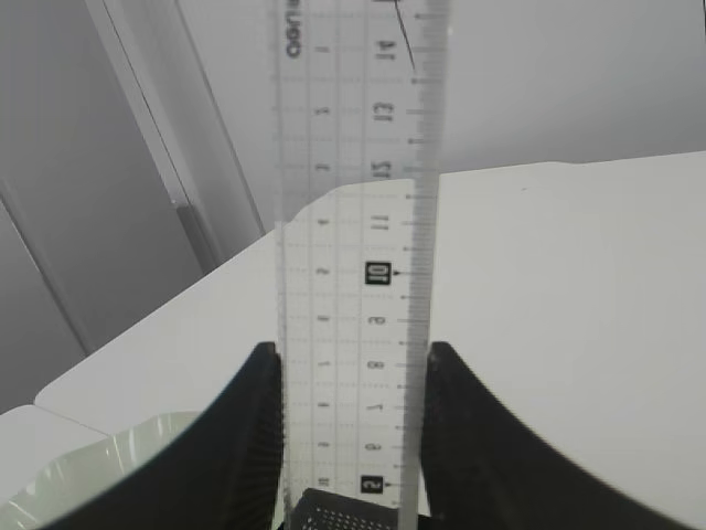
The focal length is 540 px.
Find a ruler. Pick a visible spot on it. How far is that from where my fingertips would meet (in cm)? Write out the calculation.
Where the fingertips would meet: at (349, 357), depth ≈ 12.1 cm
Ruler: at (361, 63), depth ≈ 9.4 cm
Forward = object depth - fingertip depth = 9.4 - 12.1 = -2.7 cm
Right of the fingertips ≈ 0.2 cm
Down from the fingertips ≈ -5.7 cm
Distance = √(forward² + right² + down²) = √((-2.7)² + 0.2² + (-5.7)²) = 6.3 cm
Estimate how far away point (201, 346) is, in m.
0.585
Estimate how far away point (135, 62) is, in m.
1.266
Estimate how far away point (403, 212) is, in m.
0.099
